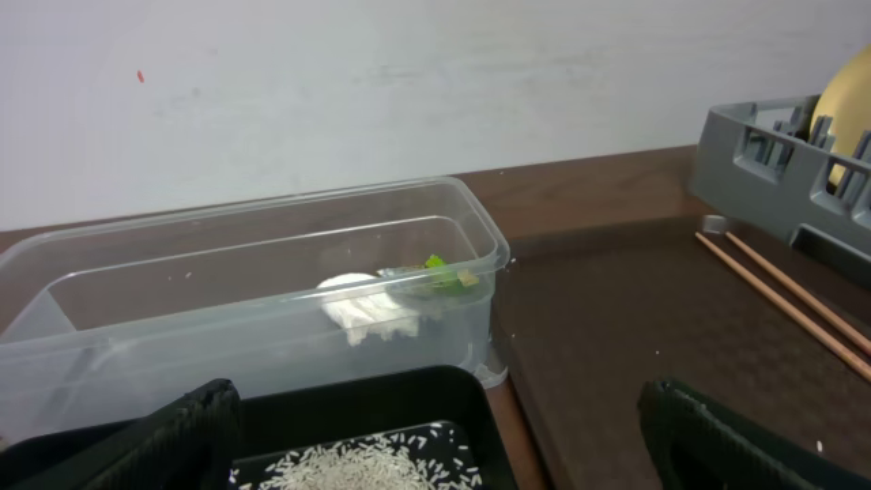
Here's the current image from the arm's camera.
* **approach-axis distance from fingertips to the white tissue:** 0.145 meters
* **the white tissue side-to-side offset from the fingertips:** left 0.038 meters
